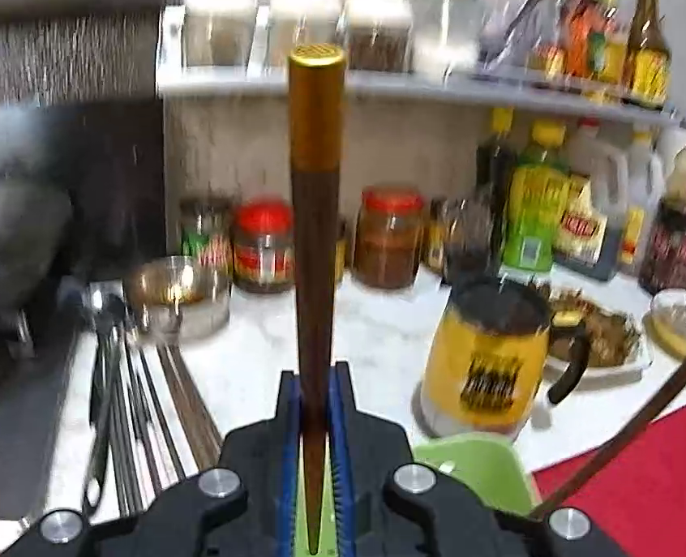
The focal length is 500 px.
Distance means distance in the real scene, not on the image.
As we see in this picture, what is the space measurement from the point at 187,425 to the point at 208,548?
38.4cm

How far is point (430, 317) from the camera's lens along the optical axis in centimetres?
63.8

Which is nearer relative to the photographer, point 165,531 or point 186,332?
point 165,531

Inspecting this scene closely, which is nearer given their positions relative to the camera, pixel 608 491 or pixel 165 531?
pixel 165 531

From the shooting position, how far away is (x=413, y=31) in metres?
0.552

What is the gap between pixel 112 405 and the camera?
430 mm

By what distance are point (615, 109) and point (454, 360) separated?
503 mm

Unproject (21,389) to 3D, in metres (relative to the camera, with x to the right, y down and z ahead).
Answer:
(-0.314, 0.113, 0.411)

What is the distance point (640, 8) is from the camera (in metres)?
0.620

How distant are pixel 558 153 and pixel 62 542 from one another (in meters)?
0.805

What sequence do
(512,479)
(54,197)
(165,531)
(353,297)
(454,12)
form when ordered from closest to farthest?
(165,531), (512,479), (54,197), (454,12), (353,297)

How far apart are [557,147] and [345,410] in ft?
2.413

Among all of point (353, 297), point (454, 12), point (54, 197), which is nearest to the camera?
point (54, 197)

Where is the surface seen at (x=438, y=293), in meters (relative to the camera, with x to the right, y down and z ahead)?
(0.135, 0.022, 0.701)

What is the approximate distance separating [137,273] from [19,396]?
0.209 meters

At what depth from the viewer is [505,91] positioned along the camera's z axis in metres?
0.572

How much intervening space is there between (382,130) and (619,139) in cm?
43.8

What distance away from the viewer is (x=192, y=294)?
0.559 meters

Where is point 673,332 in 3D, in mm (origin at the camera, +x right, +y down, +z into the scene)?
(442, 74, 559)

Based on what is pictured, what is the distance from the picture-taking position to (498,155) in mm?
704

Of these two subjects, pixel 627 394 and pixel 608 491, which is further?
pixel 627 394

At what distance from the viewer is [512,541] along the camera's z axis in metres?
0.073

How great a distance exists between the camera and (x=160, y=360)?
50.6cm
